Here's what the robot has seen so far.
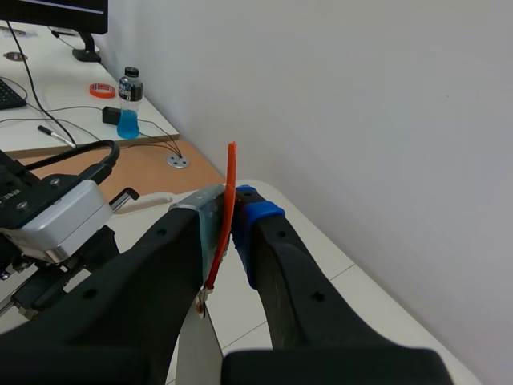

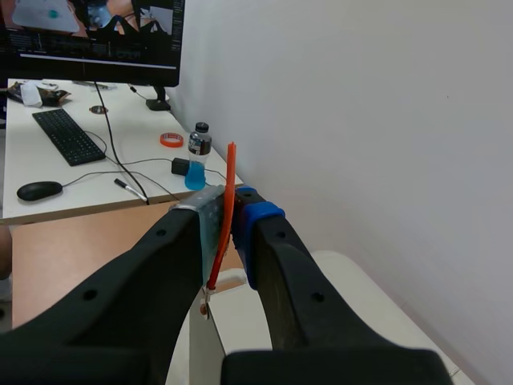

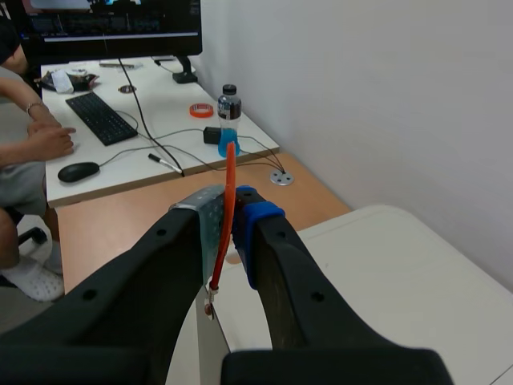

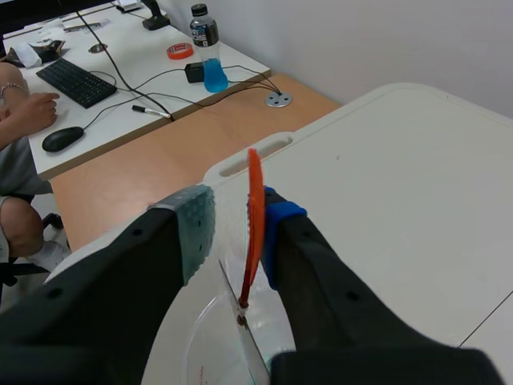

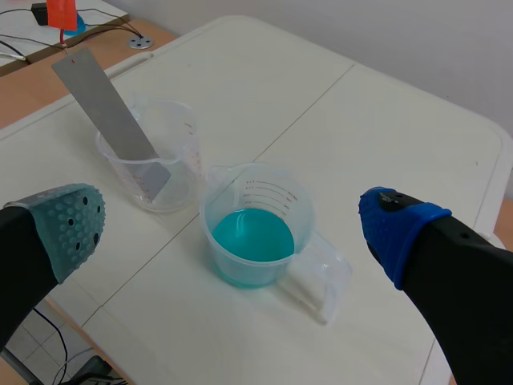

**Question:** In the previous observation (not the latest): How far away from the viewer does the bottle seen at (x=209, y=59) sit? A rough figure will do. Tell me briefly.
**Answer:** Looks like 86 centimetres.

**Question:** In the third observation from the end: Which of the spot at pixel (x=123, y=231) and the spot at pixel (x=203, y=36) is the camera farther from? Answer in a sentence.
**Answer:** The spot at pixel (x=203, y=36) is more distant.

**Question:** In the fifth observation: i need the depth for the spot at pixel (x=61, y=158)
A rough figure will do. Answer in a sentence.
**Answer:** I'd say 37 centimetres.

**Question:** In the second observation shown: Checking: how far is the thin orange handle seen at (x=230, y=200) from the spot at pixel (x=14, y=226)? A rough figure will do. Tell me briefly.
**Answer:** Approximately 89 centimetres.

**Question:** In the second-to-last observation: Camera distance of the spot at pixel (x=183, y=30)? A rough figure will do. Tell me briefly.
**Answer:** Estimated at 138 centimetres.

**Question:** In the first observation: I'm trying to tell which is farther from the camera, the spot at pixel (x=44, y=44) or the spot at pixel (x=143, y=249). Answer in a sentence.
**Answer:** I think the spot at pixel (x=44, y=44).

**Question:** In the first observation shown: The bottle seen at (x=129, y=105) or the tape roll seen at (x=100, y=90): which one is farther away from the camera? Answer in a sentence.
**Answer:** It would be the tape roll.

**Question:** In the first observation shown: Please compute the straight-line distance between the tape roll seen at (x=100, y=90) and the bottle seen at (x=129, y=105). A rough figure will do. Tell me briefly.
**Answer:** About 34 centimetres, straight-line.

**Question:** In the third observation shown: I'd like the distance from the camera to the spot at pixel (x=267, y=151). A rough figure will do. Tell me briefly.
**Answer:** Somewhere near 104 centimetres.

